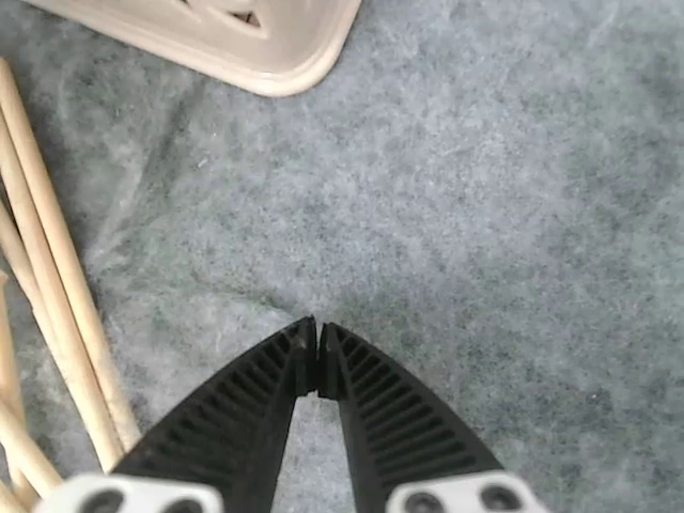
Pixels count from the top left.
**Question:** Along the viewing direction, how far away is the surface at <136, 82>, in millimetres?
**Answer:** around 144mm

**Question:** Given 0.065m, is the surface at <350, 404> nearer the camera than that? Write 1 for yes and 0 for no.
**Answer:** 0

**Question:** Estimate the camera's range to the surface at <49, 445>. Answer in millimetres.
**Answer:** around 138mm

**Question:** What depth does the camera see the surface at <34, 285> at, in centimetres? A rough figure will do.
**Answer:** around 14cm

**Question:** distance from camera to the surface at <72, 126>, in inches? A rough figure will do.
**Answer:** around 6in

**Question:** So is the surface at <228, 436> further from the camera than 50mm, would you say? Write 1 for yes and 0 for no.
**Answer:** 1

